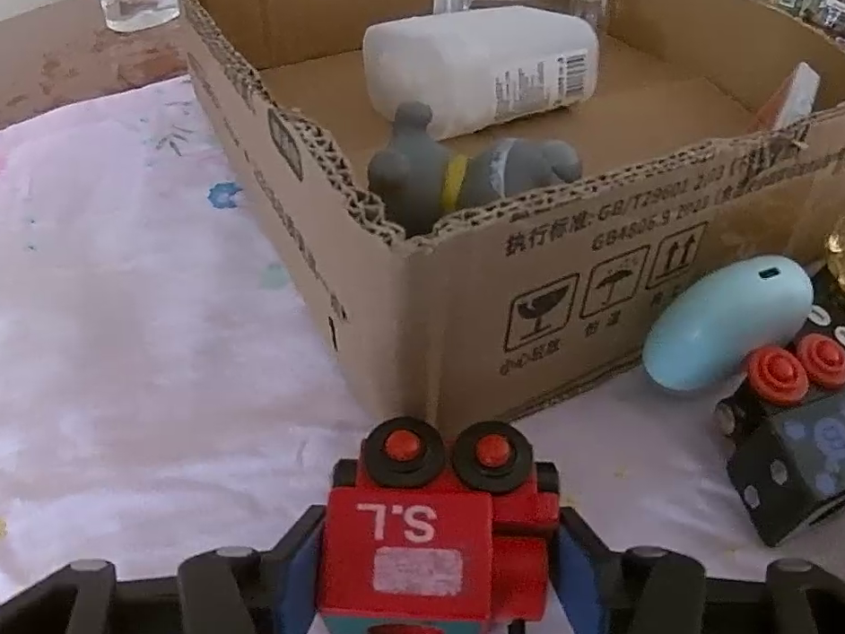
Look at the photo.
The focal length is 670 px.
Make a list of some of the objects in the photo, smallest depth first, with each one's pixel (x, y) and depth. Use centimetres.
1. light blue plastic object: [709, 331], 16.7 cm
2. gray plush toy: [418, 180], 18.3 cm
3. white plastic bottle: [476, 69], 23.5 cm

